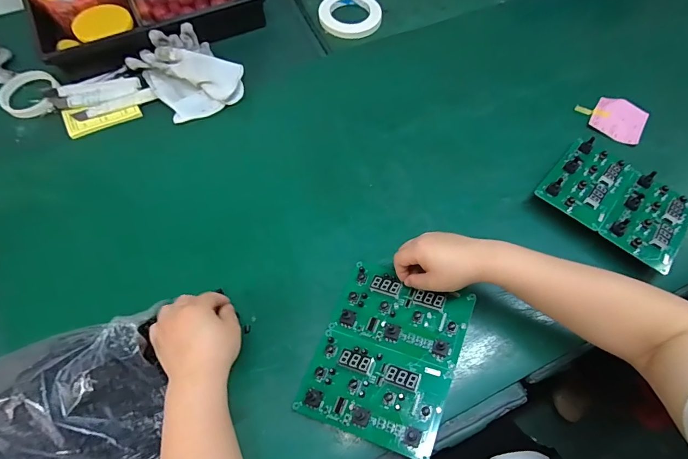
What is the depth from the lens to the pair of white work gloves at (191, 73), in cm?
63.5
